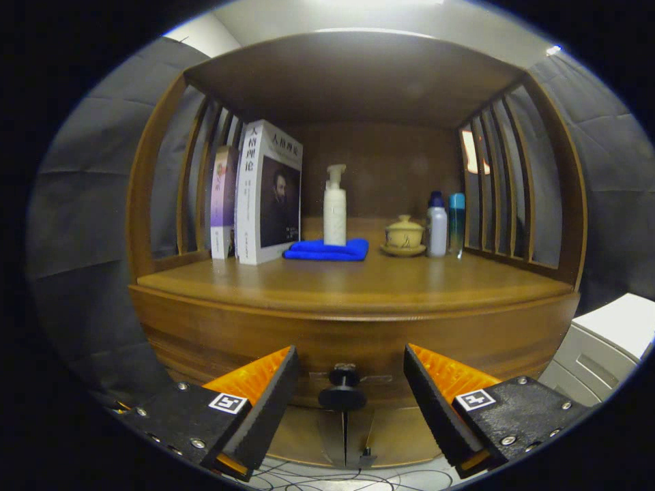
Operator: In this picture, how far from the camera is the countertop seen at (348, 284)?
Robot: 23.6 cm
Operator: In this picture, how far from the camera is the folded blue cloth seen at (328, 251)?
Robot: 36.9 cm
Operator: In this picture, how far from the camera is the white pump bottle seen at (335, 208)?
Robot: 40.5 cm
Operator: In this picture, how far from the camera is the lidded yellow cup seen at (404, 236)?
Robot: 37.3 cm
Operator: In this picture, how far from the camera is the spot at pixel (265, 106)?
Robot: 38.2 cm
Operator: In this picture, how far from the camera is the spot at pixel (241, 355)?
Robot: 17.8 cm
